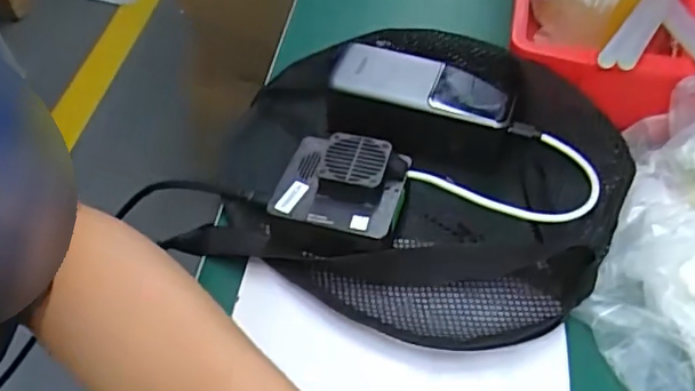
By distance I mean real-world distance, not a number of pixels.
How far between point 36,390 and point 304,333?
356mm

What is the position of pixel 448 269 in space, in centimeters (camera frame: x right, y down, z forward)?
(6.1, 4.5, 40.1)

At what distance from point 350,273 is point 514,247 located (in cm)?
10.0

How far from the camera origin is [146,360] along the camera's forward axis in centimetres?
31.8

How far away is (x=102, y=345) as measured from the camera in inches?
13.05

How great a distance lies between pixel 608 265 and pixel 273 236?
0.203 meters

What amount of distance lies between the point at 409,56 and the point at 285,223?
0.159 metres

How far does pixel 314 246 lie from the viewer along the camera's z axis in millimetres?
405

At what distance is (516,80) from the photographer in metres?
0.467

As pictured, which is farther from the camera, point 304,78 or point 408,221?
point 304,78

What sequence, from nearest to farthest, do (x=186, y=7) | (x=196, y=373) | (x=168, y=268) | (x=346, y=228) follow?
(x=196, y=373) → (x=168, y=268) → (x=346, y=228) → (x=186, y=7)

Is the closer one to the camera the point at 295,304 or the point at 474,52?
the point at 295,304

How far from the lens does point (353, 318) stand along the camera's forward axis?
388 millimetres

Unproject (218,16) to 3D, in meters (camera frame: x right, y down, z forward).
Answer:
(-0.212, -0.294, 1.087)

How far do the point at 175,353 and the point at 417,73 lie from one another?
263mm

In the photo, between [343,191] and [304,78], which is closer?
[343,191]

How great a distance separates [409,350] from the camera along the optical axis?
0.380 meters

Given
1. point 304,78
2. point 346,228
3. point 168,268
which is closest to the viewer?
point 168,268

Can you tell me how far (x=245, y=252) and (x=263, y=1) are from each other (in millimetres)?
659

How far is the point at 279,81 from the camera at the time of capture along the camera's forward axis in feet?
1.666

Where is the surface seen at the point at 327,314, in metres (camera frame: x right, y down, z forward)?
(-0.012, 0.072, 0.397)

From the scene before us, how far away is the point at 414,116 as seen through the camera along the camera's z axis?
1.472ft

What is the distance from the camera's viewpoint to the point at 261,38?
106.7 cm
